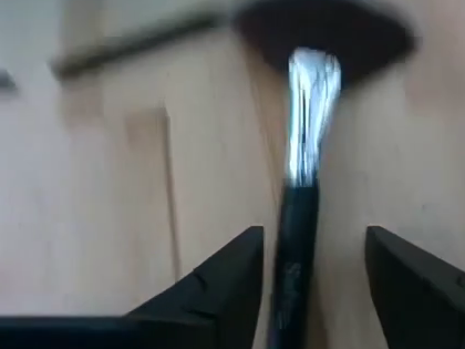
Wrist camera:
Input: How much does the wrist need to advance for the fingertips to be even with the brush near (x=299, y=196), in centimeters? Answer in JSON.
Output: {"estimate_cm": 1.1}
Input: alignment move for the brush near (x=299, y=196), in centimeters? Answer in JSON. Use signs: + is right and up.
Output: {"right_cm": -0.5, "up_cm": 1.0}
